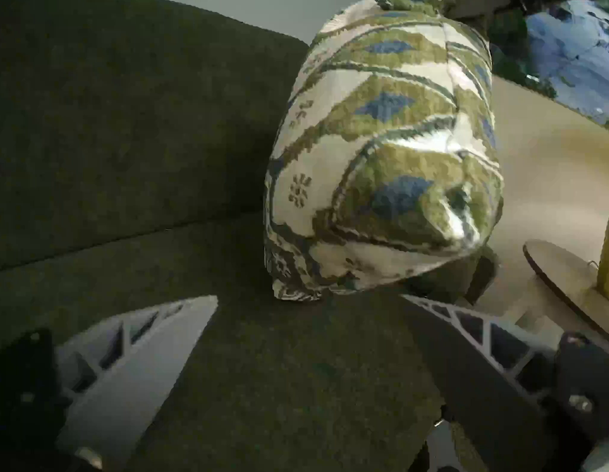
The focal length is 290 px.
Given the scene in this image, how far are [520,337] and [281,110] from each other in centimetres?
71.9

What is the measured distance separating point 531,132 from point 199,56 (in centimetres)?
143.6

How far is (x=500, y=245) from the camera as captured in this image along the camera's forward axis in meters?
1.408

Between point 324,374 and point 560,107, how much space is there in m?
1.513

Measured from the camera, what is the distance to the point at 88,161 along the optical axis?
405mm

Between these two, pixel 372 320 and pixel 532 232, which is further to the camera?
pixel 532 232

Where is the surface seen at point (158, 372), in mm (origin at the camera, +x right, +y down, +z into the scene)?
(-43, 41, 81)

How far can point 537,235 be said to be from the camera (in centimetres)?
127.9

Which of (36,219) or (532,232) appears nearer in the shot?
(36,219)

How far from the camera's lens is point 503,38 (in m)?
1.134

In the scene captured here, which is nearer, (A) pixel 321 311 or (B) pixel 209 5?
(A) pixel 321 311

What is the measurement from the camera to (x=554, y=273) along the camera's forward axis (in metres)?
0.770

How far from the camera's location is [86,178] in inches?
16.14

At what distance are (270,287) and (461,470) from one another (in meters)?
0.803

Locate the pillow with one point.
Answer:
[379,139]

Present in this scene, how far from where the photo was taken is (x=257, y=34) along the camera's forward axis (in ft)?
2.037

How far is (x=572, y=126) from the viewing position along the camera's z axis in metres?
1.062

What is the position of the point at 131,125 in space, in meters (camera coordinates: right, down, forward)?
(-0.285, -0.180, 0.443)
